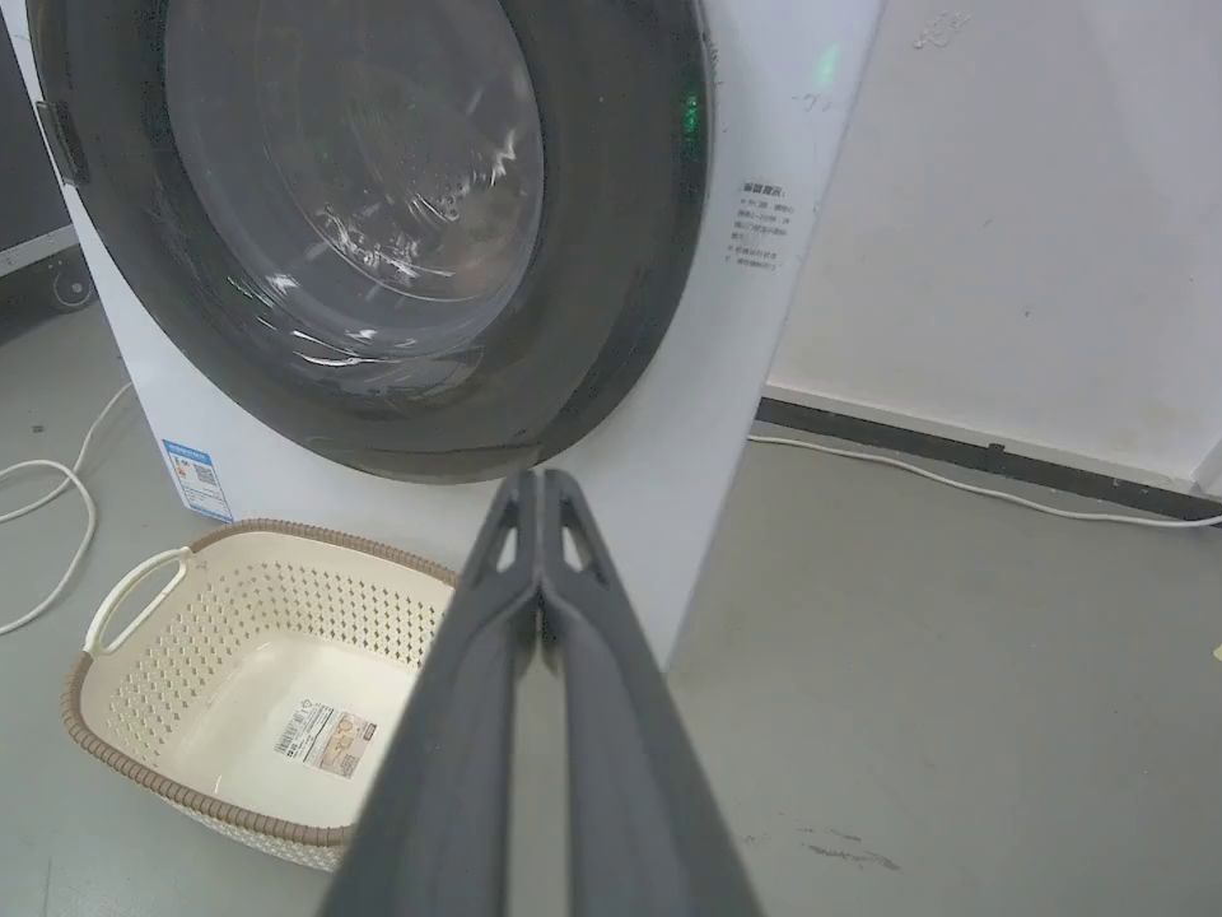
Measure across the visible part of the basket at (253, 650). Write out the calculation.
Real span ≈ 25.3 cm
Opposite edges: (185, 813), (306, 527)
Span in pixels = √((306 − 185)² + (813 − 527)²) = 311 px
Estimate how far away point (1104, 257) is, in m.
0.72
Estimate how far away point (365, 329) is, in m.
0.53
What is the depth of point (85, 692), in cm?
46.3
